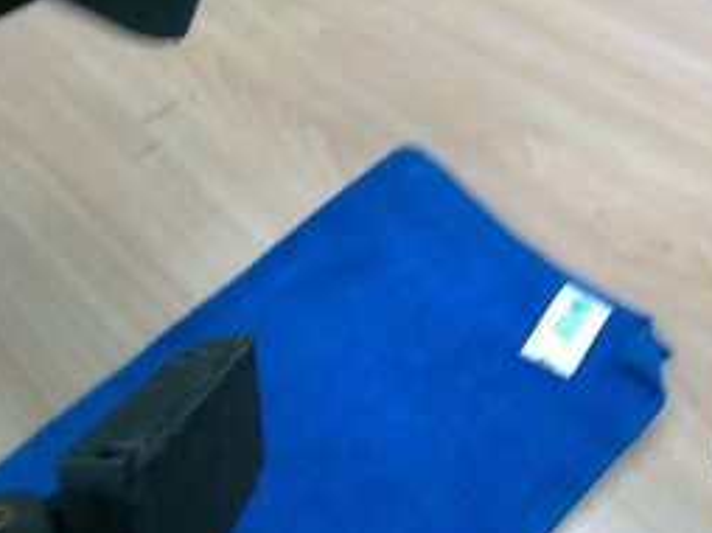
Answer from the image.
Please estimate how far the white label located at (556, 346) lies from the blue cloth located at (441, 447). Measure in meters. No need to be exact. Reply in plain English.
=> distance from the white label located at (556, 346) to the blue cloth located at (441, 447) is roughly 0.06 m
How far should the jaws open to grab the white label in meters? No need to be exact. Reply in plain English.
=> The true width of the white label is 0.02 m.
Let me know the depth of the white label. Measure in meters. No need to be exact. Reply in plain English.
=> Looking through the camera, the white label is about 0.22 m away.
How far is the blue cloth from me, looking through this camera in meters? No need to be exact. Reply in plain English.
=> The camera sees the blue cloth at a depth of 0.21 m.
